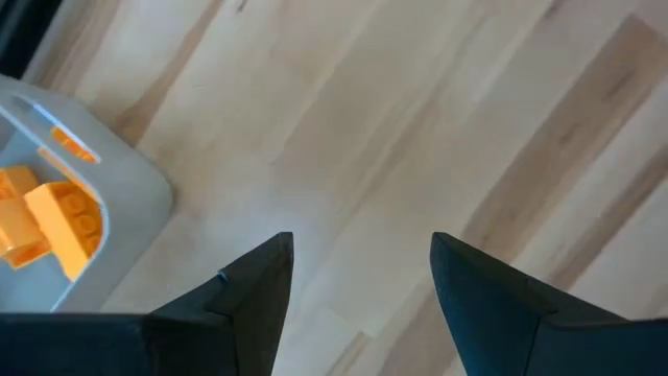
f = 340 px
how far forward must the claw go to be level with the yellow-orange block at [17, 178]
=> 123 millimetres
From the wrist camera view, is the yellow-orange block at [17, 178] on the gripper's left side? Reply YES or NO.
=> YES
